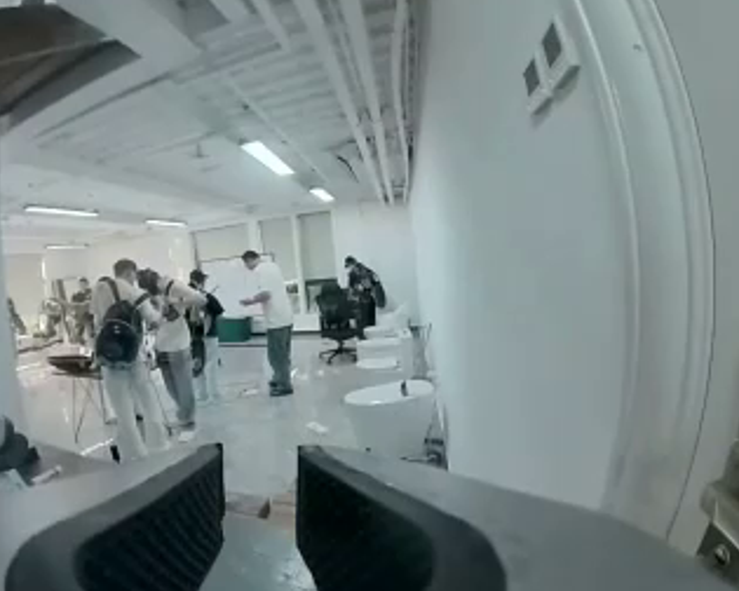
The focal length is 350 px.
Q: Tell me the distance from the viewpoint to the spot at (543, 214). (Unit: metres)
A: 0.72
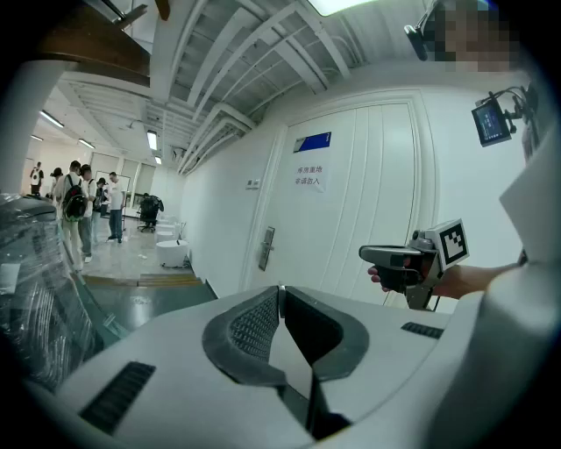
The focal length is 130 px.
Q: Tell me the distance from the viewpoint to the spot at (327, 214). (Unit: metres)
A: 0.69
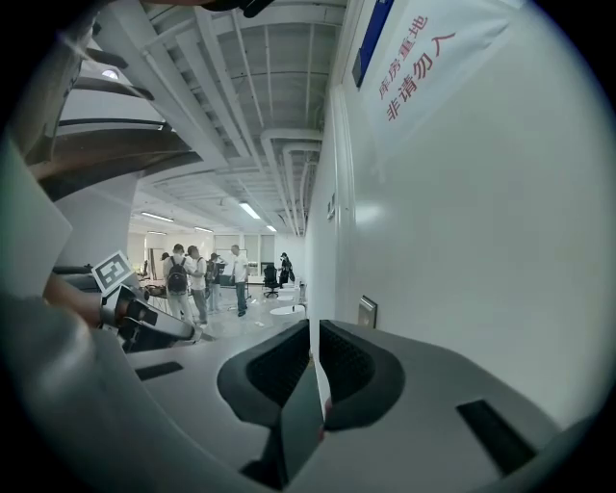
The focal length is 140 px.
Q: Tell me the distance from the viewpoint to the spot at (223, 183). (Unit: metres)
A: 2.27
